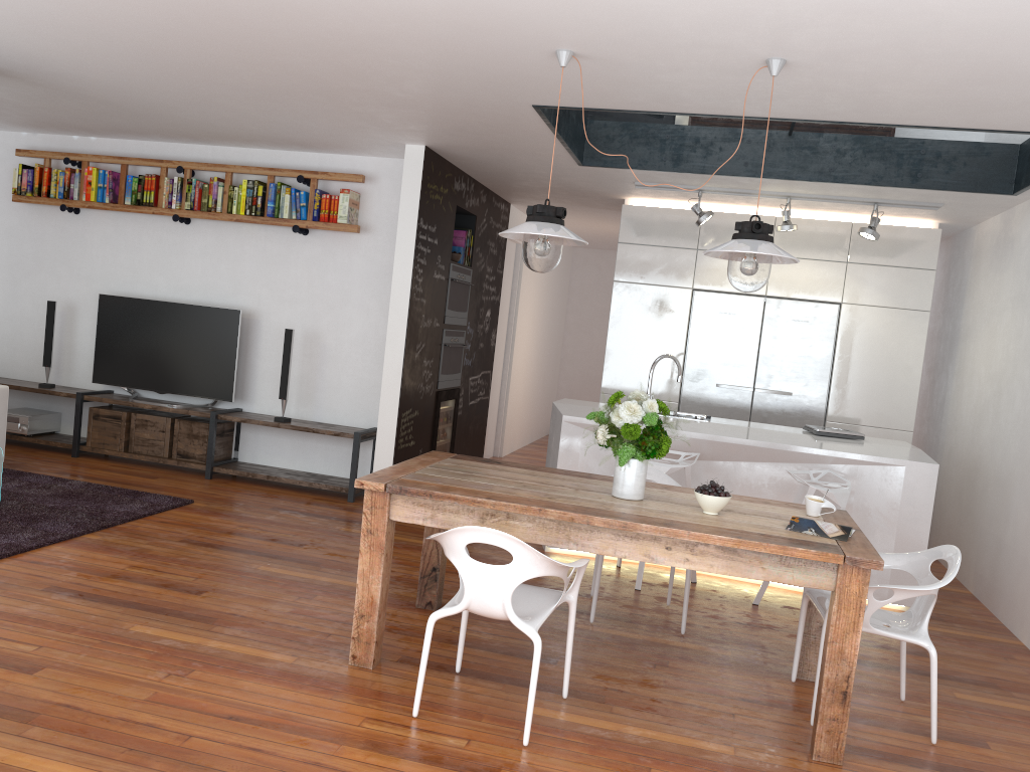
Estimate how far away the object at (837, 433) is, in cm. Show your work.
Endpoints: (802, 428), (864, 437)
Actual span ≈ 40.1 cm
Span in pixels = √((864 - 802)² + (437 - 428)²) = 63 px
Focal length ≈ 890 px
Depth = focal length × actual span / span in pixels = 890 × 40.1 / 63 = 566.5 cm
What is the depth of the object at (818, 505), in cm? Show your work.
Endpoints: (805, 507), (835, 507)
Actual span ≈ 12.5 cm
Span in pixels = 835 - 805 = 30 px
Depth = focal length × actual span / span in pixels = 890 × 12.5 / 30 = 370.8 cm
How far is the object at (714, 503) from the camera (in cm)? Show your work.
Endpoints: (693, 493), (731, 497)
Actual span ≈ 14.7 cm
Span in pixels = √((731 - 693)² + (497 - 493)²) = 38 px
Depth = focal length × actual span / span in pixels = 890 × 14.7 / 38 = 344.3 cm
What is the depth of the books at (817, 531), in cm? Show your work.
Endpoints: (788, 522), (851, 534)
Actual span ≈ 24.3 cm
Span in pixels = √((851 - 788)² + (534 - 522)²) = 64 px
Depth = focal length × actual span / span in pixels = 890 × 24.3 / 64 = 337.9 cm
